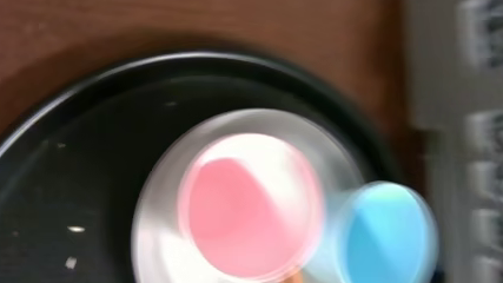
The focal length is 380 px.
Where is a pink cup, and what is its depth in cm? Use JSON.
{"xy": [250, 193], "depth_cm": 20.4}
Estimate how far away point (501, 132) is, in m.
0.308
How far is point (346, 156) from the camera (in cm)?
30.4
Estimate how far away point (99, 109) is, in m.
0.246
